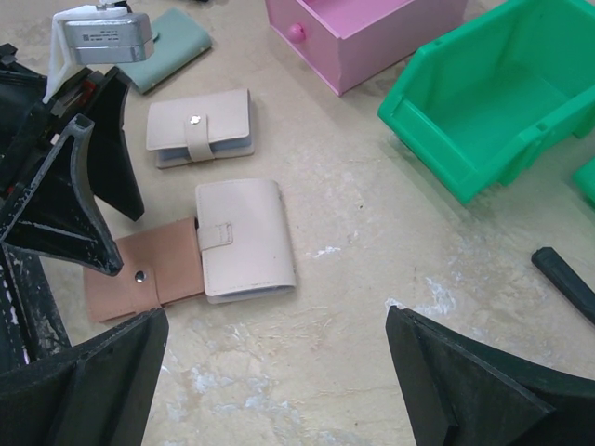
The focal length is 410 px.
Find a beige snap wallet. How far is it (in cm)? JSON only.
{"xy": [197, 125], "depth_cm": 39.8}
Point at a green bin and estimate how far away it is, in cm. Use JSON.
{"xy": [520, 79], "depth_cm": 40.6}
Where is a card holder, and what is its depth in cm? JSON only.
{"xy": [183, 41], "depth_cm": 47.4}
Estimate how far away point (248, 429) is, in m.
0.304
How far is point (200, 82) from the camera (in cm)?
46.9
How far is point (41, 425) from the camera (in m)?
0.071
